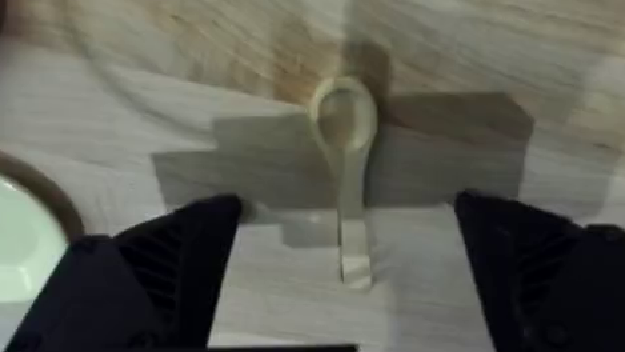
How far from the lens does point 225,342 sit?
264 mm

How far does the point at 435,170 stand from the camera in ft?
0.641

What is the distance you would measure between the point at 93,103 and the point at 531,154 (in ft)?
0.554

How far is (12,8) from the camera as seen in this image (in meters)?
0.167

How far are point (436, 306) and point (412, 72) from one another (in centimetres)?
12.6

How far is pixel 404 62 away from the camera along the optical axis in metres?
0.170

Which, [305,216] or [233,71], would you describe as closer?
[233,71]

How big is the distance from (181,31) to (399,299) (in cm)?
15.8

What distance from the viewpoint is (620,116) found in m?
0.178

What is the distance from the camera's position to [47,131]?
7.63 inches

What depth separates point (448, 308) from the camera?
242 millimetres

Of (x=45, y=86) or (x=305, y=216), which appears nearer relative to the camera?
(x=45, y=86)

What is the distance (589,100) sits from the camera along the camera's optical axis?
0.573ft

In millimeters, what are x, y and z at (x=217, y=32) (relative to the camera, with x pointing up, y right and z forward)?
(49, -32, 168)

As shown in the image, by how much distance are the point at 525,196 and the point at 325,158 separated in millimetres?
87

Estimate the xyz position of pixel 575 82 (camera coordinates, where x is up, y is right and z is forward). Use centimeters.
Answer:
(3.4, 9.5, 17.1)

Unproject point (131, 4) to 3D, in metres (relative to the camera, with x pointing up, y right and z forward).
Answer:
(0.057, -0.060, 0.164)

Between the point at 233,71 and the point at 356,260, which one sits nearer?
the point at 233,71

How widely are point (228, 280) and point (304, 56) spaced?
11.9cm

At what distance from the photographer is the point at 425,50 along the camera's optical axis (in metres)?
0.167
